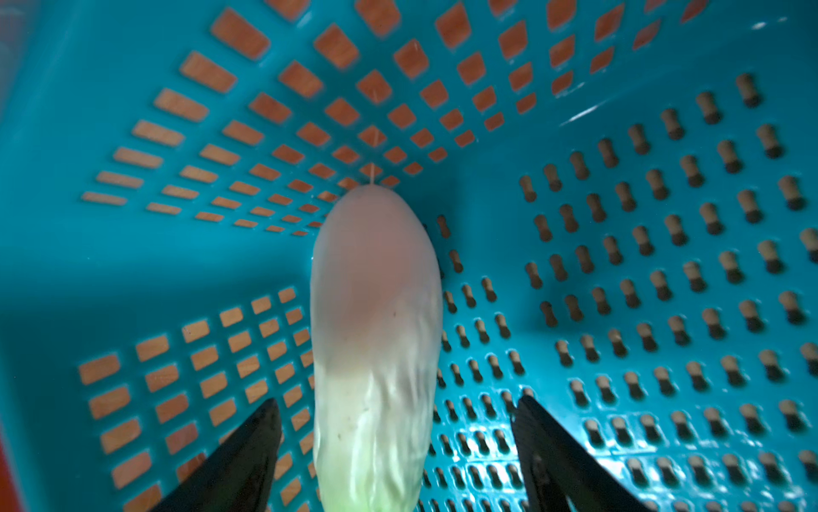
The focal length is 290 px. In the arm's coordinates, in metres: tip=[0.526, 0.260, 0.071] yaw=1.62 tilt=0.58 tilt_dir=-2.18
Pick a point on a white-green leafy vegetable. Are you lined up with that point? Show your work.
White-green leafy vegetable: pixel (376, 306)
Spot straight below the gripper: (403, 401)
Gap right in the image ≈ -0.007 m
Gap up in the image ≈ 0.032 m
Image right, in the arm's axes = (cos(yaw), sin(yaw)) = (cos(1.62), sin(1.62)) = (-0.049, 0.999)
Image up, in the arm's axes = (-sin(yaw), cos(yaw)) = (-0.999, -0.049)
Move = gap right · image right + gap up · image up = -0.007 · (-0.049, 0.999) + 0.032 · (-0.999, -0.049) = (-0.032, -0.009) m
Goal = tip + move = (0.526, 0.260) + (-0.032, -0.009) = (0.494, 0.251) m
Distance to move = √((-0.032)² + (-0.009)²) = 0.033 m
Lined up (within 0.02 m)? 0.033 ≥ 0.02, so no
